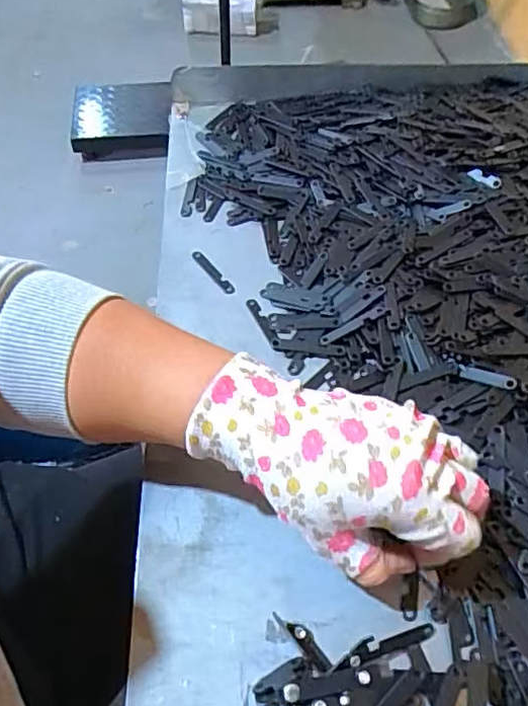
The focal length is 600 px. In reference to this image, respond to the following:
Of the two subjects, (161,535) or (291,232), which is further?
(291,232)

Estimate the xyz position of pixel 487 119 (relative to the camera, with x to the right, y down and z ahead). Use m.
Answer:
(0.201, -0.211, 0.548)

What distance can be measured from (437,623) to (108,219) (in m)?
1.59

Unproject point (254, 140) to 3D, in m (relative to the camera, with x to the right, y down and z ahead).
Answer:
(-0.010, -0.202, 0.567)

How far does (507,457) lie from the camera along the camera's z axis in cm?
37.3

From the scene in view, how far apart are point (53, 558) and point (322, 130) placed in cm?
46.0

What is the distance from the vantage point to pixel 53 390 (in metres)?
0.31

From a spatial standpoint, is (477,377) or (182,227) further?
(182,227)

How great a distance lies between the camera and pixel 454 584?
1.107ft

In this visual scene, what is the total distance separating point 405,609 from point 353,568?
0.171ft

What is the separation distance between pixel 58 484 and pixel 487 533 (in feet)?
1.26

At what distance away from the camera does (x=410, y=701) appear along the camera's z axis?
0.30 metres

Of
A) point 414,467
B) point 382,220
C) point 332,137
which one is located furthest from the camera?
point 332,137

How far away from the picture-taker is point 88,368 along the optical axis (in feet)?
0.99

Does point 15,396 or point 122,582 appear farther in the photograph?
point 122,582

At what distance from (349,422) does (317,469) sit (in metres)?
0.03

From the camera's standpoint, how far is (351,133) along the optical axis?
56.1cm

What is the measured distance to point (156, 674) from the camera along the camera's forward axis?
305 millimetres

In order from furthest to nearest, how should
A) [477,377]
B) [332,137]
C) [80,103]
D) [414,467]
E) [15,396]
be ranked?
[80,103] > [332,137] > [477,377] > [15,396] > [414,467]

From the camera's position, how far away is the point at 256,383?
30.8cm

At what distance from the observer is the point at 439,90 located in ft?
1.99

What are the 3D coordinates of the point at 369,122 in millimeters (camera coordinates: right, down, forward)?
(99, -218, 569)

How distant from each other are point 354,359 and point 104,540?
0.28m
